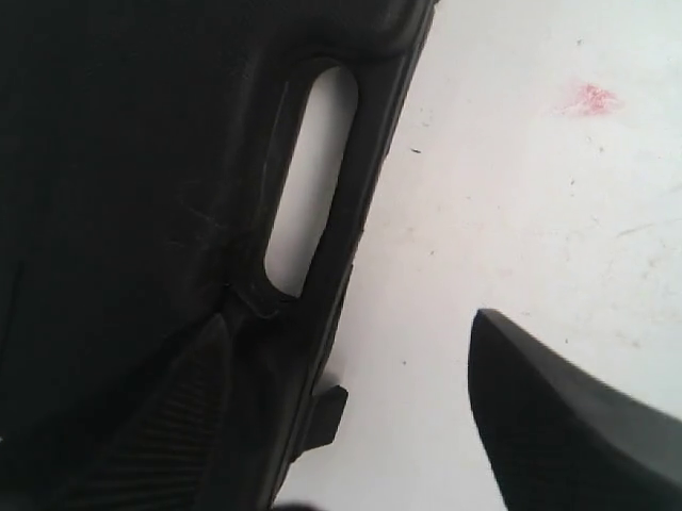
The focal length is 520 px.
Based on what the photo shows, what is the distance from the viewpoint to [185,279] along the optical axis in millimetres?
182

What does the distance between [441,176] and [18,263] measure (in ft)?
0.538

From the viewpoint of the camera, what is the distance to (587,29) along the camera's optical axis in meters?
0.196

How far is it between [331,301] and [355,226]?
0.096 ft

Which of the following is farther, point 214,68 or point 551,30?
point 551,30

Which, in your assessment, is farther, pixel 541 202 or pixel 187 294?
pixel 541 202

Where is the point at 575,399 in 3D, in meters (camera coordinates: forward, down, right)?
(0.078, 0.024, 0.035)

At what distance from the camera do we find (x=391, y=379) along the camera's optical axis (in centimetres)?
23.2

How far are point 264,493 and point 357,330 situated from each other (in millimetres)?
74

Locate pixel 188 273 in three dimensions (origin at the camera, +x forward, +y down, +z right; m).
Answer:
(0.182, 0.013, -0.052)

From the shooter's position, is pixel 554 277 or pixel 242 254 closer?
pixel 242 254

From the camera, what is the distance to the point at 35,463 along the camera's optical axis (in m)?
0.060

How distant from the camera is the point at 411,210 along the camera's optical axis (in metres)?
0.218

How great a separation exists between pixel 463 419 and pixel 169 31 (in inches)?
7.49

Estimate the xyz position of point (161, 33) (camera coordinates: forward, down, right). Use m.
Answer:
(0.170, -0.064, -0.057)

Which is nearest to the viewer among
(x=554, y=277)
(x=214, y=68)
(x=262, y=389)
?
(x=214, y=68)

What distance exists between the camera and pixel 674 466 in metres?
0.057

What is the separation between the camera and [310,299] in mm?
193

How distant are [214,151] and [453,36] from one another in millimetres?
104

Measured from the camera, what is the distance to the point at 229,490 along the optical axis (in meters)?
0.194

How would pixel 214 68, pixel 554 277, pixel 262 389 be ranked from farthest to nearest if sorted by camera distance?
pixel 554 277
pixel 262 389
pixel 214 68

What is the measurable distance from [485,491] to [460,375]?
54 millimetres

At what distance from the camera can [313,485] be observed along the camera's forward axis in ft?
0.812
